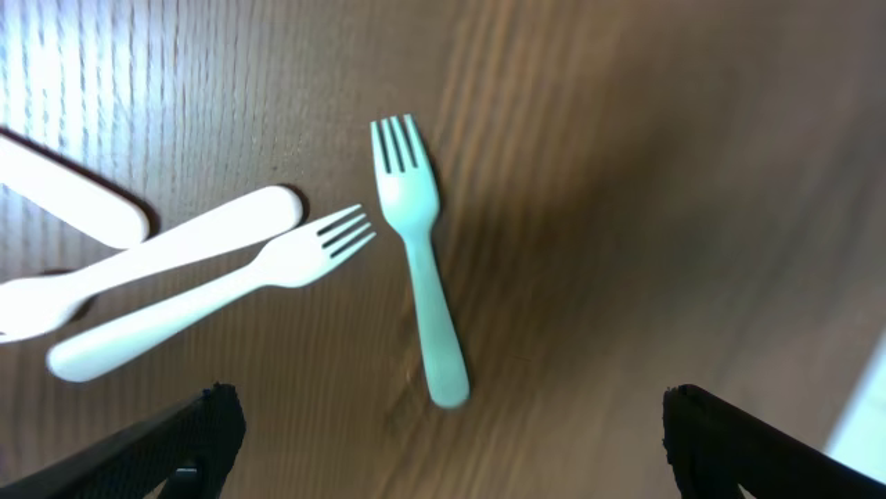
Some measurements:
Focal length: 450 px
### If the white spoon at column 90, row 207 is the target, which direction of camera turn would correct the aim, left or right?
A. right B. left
B. left

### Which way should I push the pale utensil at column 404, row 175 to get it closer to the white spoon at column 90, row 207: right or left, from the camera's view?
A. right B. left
B. left

